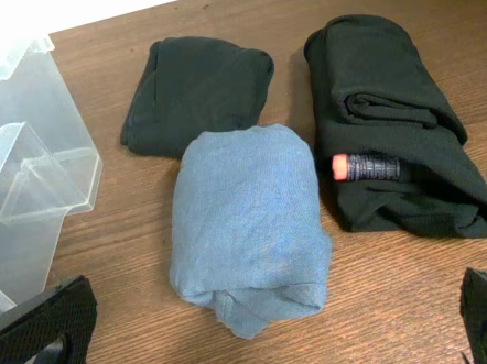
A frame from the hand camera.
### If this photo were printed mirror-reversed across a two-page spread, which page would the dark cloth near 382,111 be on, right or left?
Left

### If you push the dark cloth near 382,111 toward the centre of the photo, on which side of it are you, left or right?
Right

